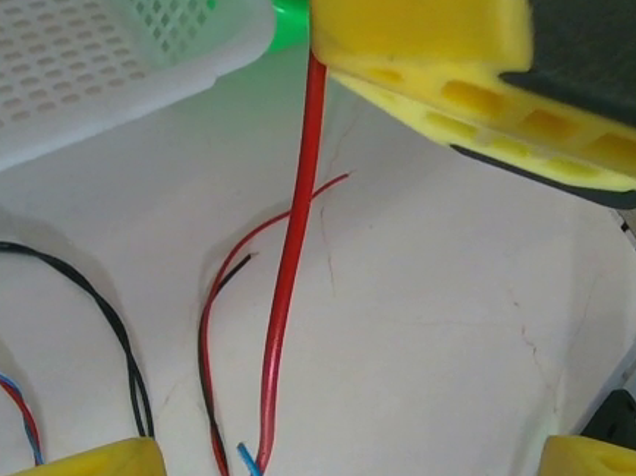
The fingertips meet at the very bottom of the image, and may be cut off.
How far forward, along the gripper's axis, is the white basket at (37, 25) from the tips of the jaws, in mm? Roughly 322 mm.
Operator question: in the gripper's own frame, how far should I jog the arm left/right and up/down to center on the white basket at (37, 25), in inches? It's 7.9 in to the left and 1.8 in up in the gripper's frame.
